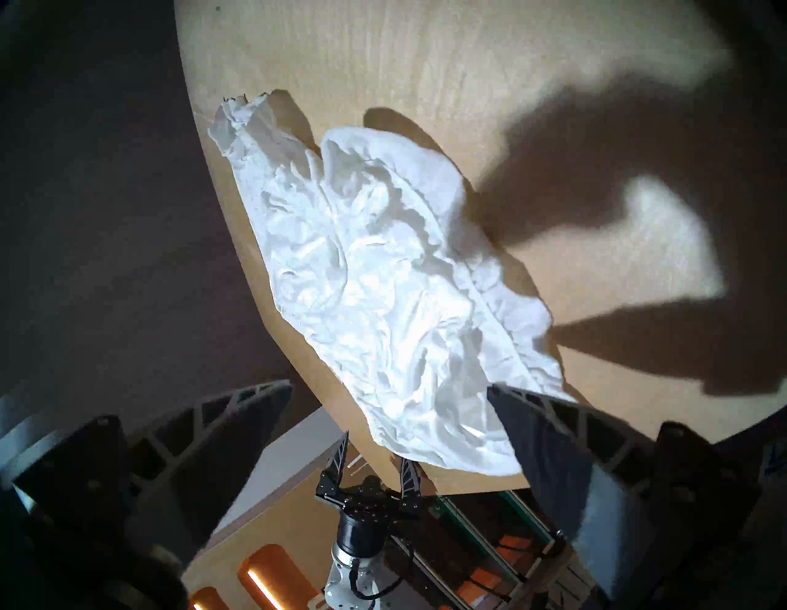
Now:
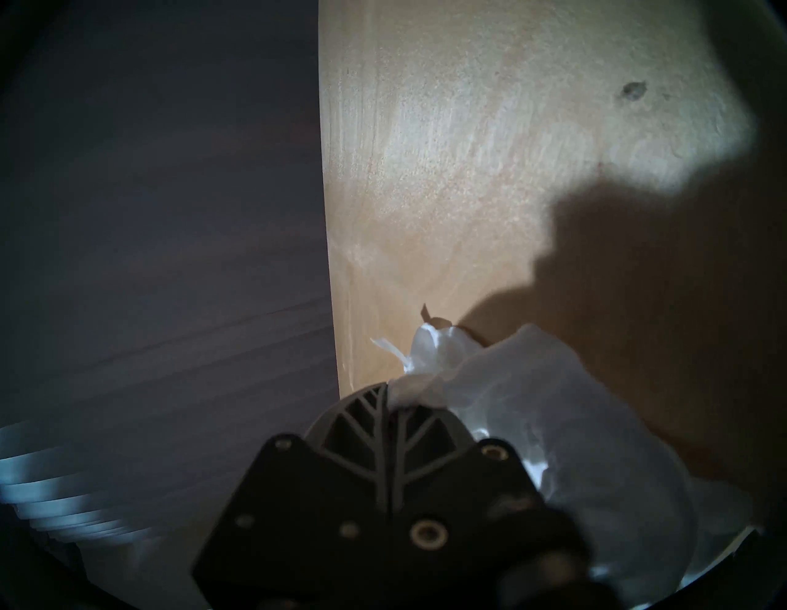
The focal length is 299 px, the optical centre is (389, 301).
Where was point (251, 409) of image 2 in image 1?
[183, 312]
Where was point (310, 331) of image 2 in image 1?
[220, 229]
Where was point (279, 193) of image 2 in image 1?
[173, 101]
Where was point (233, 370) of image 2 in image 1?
[157, 273]
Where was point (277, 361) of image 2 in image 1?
[196, 261]
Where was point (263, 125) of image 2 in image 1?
[156, 49]
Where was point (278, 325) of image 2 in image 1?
[190, 224]
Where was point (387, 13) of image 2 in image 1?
out of view
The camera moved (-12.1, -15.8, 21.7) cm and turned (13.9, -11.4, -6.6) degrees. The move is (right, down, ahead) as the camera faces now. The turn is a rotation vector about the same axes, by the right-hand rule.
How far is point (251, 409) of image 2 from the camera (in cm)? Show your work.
In image 1: (183, 312)
Lens distortion: too large to triangulate
Depth by eye ~ 115.8 cm
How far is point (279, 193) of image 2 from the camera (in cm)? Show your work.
In image 1: (173, 101)
Lens distortion: too large to triangulate
Depth by eye ~ 71.1 cm
